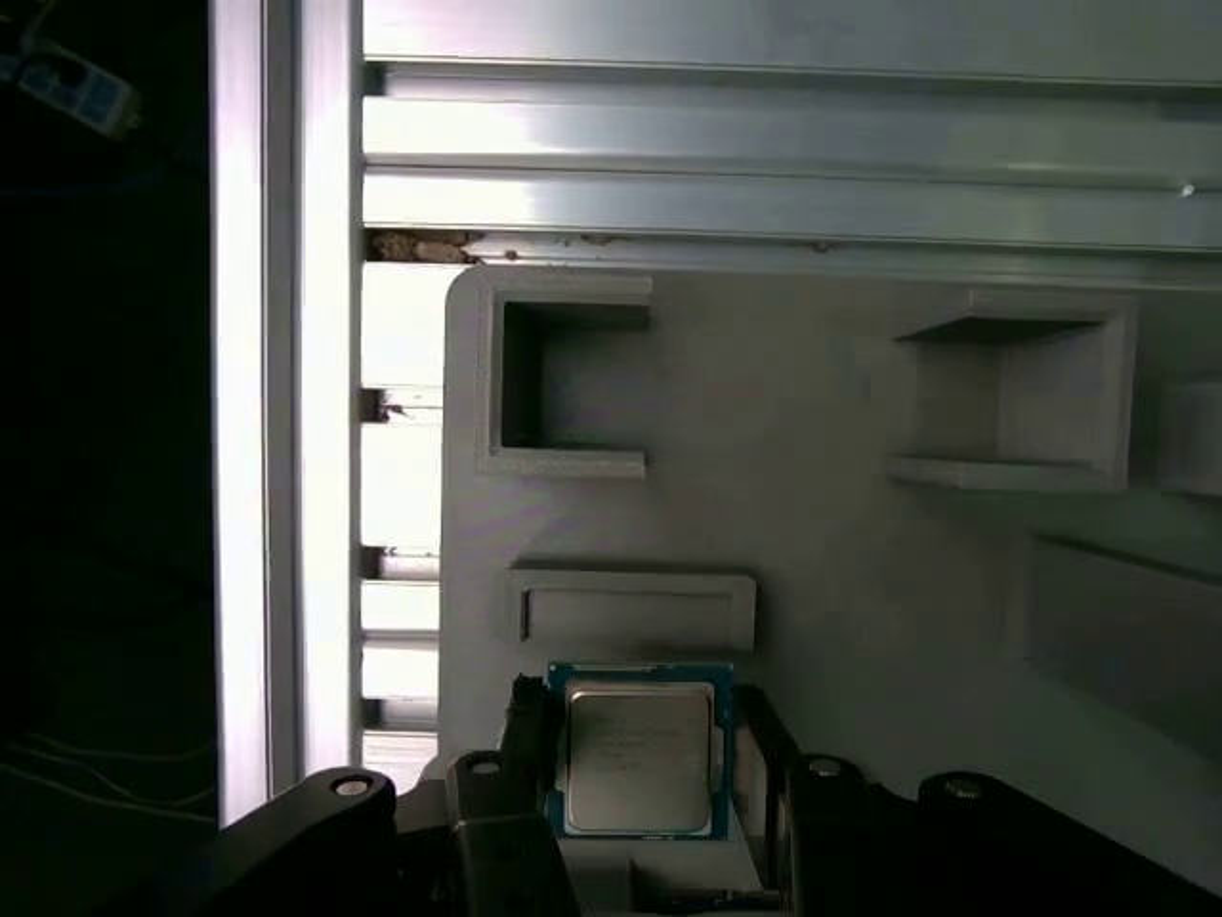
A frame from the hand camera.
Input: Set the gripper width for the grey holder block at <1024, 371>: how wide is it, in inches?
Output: It's about 1.8 in across.
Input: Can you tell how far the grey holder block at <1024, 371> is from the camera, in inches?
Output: Estimated at 6.8 in.
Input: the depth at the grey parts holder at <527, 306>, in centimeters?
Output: About 14.8 cm.
